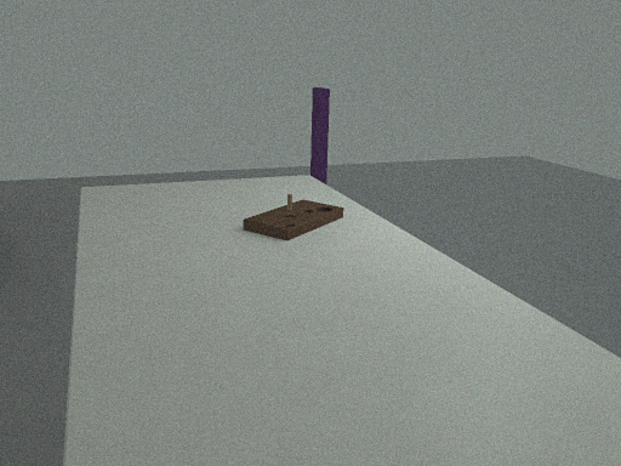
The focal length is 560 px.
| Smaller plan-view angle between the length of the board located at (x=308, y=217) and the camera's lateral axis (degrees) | 56 |
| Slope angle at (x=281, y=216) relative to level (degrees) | 1 |
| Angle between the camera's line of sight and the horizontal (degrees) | 18 |
